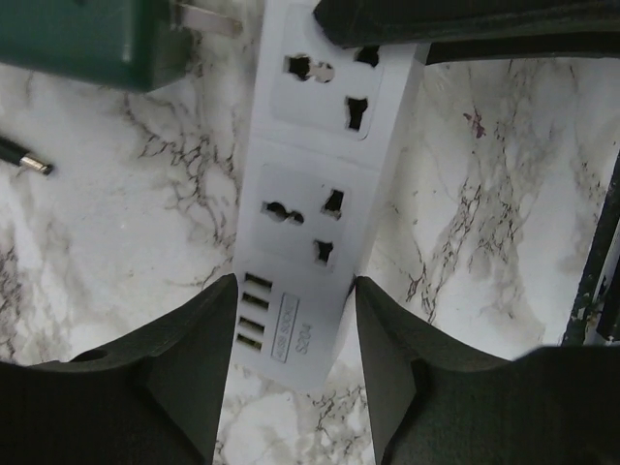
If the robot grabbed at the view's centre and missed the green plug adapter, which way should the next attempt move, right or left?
Left
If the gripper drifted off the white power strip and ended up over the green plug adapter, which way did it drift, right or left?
Left
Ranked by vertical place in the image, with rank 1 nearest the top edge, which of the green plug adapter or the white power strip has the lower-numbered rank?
The green plug adapter
